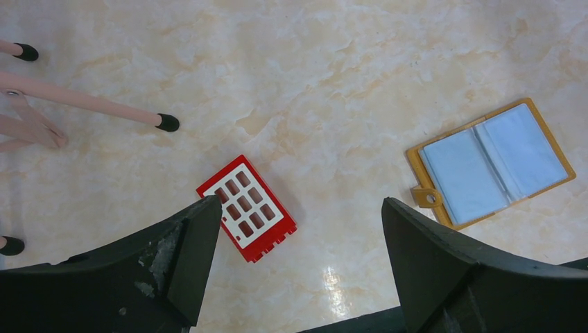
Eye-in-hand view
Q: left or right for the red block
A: It's left for the red block.
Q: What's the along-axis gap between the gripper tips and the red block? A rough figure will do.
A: 7 cm from the fingertips.
